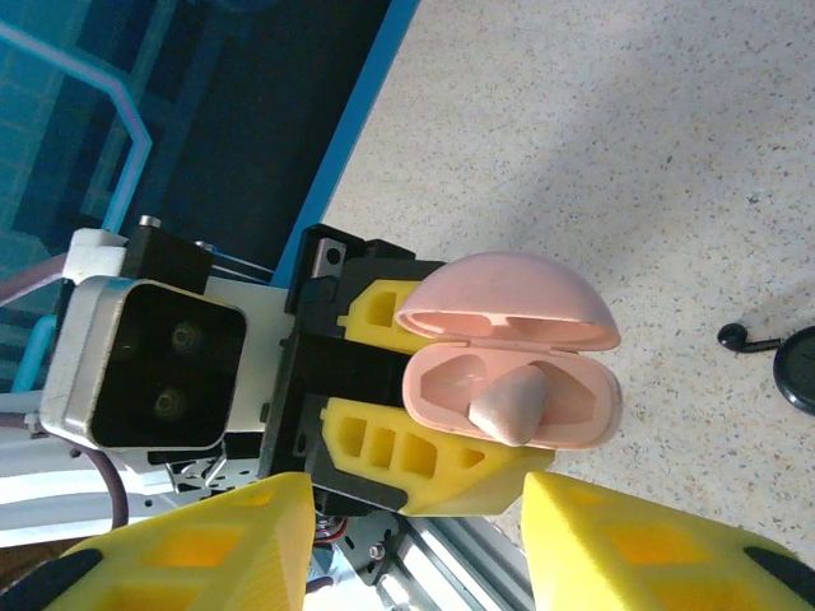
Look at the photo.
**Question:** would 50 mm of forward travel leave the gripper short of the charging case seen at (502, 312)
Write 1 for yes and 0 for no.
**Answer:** 0

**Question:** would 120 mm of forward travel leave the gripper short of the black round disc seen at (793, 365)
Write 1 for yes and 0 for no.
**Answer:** 1

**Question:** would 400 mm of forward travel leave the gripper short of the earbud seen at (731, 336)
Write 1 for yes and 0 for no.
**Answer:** 0

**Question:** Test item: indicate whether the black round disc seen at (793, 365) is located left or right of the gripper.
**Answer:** Right!

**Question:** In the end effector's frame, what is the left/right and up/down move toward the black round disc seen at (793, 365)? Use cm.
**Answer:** You'd move 19.9 cm right and 6.8 cm down.

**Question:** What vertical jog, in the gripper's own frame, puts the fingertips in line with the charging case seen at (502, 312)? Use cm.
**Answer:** Shift 2.6 cm up.

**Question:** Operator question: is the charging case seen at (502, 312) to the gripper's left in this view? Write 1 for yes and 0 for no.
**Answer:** 0

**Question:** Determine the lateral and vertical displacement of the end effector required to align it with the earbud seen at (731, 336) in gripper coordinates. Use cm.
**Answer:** It's 18.7 cm right and 7.0 cm down.

